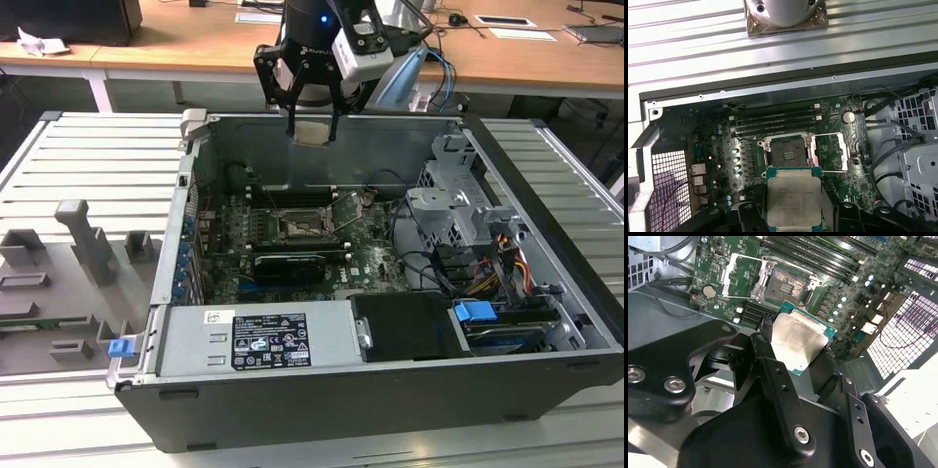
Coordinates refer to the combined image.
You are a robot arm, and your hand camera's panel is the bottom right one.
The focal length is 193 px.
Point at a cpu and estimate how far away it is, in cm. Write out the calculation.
Position in the image: (797, 339)
Endpoints: (772, 324), (818, 353)
Apparent span = √((818 - 772)² + (353 - 324)²) = 54 px
True span ≈ 4.1 cm
Distance from the camera = focal length · true span / apparent span = 193 · 4.1 / 54 = 14.7 cm
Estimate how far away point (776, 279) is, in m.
0.297
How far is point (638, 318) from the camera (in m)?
0.261
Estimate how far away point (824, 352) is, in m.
0.144
